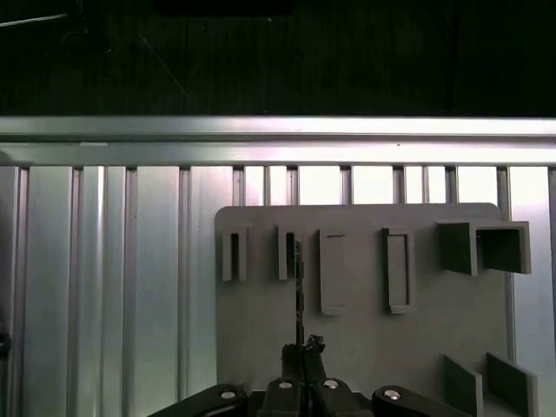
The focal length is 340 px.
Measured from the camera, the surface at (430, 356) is 243 mm away.
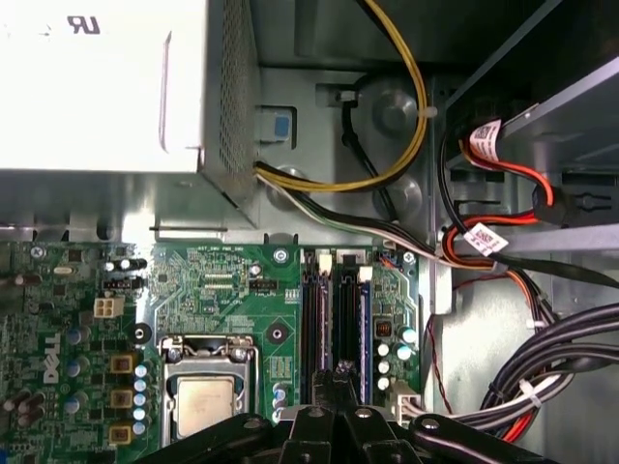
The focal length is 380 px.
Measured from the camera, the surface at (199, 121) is 76 mm away.
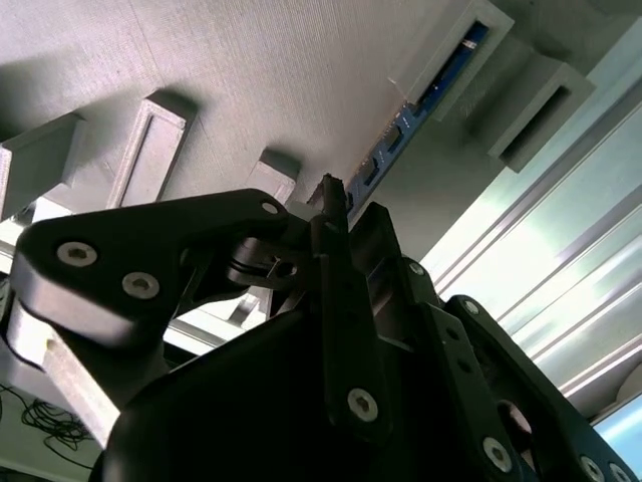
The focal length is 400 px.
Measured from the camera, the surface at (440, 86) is 126 mm away.
